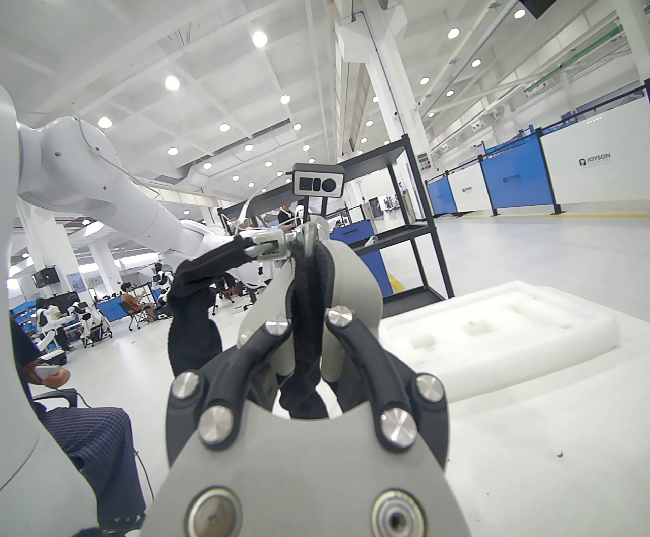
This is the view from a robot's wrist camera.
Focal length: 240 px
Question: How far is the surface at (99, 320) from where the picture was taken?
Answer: Maybe 4.39 metres.

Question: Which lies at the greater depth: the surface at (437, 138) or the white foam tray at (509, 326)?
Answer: The surface at (437, 138) is more distant.

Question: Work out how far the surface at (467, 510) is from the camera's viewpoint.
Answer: It's roughly 0.19 metres from the lens.

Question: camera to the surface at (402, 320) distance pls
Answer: Close to 0.50 metres.

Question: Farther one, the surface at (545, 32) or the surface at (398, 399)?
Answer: The surface at (545, 32).

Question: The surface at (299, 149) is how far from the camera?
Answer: Somewhere near 6.49 metres.

